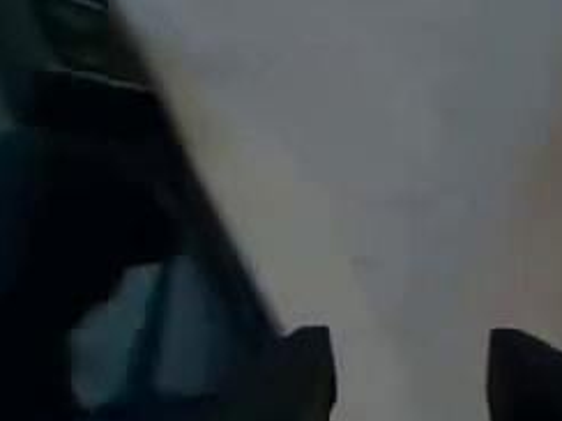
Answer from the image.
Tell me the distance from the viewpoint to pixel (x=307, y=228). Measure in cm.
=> Approximately 23.9 centimetres
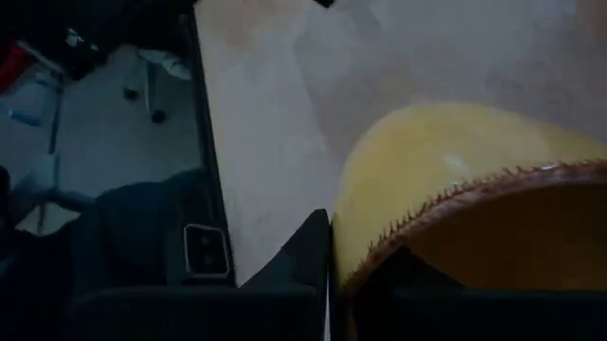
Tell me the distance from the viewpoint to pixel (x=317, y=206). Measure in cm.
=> Approximately 25.4 centimetres
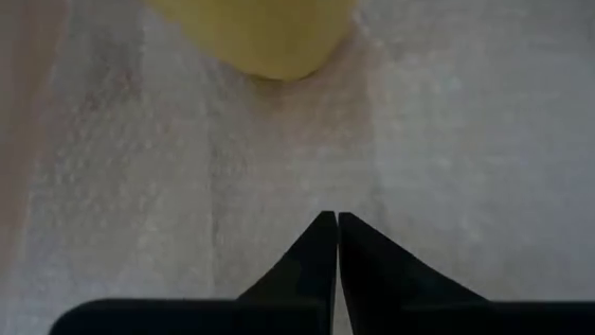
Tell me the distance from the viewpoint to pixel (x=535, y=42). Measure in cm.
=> Approximately 15.6 centimetres
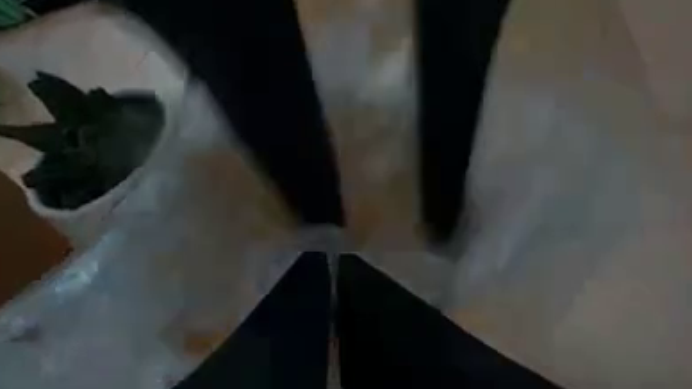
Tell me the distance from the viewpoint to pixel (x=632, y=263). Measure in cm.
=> Approximately 21.6 centimetres
